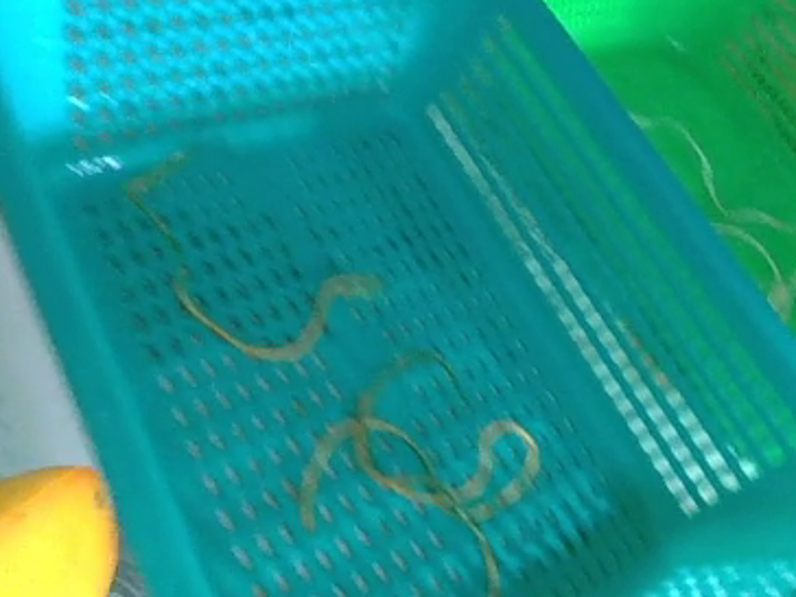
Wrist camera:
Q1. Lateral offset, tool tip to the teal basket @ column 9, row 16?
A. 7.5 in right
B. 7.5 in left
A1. B

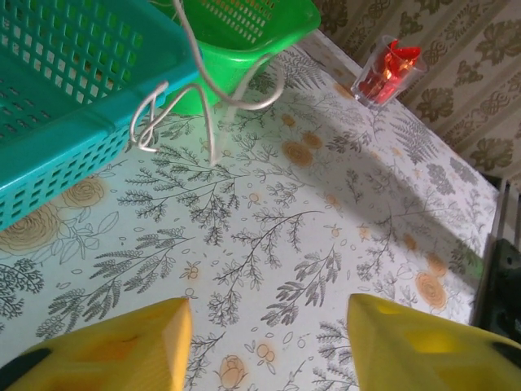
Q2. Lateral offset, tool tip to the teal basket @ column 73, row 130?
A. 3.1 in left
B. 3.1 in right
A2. A

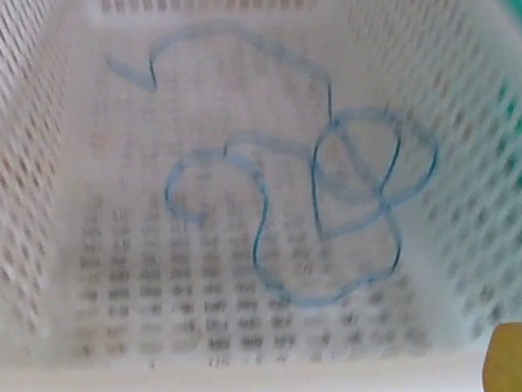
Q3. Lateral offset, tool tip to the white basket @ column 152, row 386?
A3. 0.4 in left.

